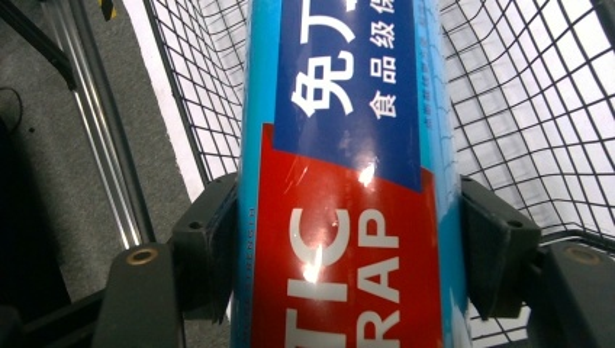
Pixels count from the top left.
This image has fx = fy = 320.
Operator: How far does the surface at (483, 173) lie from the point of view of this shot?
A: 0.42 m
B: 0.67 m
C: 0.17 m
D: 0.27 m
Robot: C
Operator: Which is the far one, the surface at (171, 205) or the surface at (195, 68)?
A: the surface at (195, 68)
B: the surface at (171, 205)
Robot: B
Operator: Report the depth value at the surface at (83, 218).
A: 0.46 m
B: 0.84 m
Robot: B
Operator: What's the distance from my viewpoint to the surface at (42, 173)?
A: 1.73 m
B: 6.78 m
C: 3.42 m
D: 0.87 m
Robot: D
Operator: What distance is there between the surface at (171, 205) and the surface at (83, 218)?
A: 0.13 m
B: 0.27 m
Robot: B
